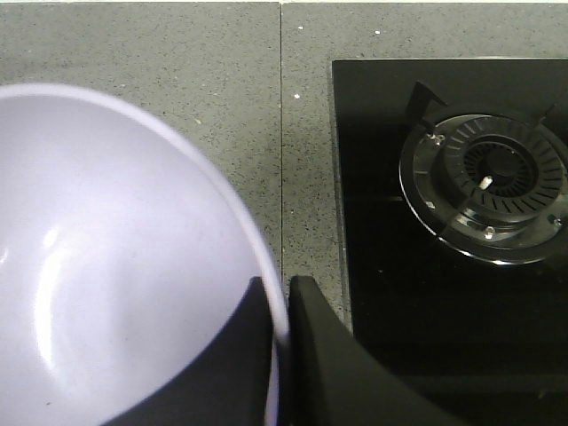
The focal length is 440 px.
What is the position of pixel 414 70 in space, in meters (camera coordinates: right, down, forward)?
(0.153, -0.154, 0.522)

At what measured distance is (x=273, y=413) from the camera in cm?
9.6

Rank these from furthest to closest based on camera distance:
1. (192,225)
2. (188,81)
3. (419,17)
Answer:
(419,17), (188,81), (192,225)

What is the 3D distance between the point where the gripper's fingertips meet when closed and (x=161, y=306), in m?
0.054

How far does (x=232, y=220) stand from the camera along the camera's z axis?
135 millimetres

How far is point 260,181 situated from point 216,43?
0.212 metres

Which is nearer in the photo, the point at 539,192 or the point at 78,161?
the point at 78,161

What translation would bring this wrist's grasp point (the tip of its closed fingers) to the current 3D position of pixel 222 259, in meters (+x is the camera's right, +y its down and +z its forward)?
(-0.020, -0.011, 0.021)

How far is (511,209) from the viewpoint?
397 millimetres

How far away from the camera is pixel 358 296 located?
0.390 m

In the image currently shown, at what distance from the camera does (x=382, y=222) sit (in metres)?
0.424

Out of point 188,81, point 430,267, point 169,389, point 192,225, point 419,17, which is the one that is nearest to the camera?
point 169,389

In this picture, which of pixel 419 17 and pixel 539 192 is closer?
pixel 539 192

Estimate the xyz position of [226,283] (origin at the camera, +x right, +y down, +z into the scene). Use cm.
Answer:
(-1.9, 2.7, 14.1)

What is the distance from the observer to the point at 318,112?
49.6 cm

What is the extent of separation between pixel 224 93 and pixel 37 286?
38.4cm

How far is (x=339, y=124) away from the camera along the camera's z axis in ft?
1.585

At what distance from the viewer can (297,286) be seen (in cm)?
11.0

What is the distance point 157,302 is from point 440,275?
31.0 centimetres

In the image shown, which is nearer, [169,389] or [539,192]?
[169,389]

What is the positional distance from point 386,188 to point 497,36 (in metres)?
0.279

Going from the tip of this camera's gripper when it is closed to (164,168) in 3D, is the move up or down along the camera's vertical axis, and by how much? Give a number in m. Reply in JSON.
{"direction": "up", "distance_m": 0.040}

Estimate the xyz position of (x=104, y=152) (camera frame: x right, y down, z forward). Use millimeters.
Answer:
(-58, -15, 141)

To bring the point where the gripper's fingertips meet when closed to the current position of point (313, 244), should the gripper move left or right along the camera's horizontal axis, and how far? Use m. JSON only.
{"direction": "right", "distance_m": 0.027}

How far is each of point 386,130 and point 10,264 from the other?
395mm

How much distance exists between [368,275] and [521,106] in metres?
0.270

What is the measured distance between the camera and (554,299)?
0.389 meters
